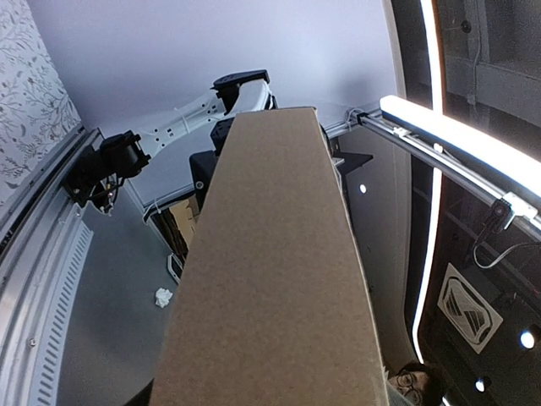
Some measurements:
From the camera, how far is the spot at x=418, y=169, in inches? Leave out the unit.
114.7
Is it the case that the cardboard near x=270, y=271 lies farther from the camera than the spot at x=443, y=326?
No.
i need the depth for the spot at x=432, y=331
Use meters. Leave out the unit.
3.600
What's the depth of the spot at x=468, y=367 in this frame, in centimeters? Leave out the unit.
285.9
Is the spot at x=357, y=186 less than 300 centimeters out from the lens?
No.
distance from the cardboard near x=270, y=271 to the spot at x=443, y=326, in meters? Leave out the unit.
4.521
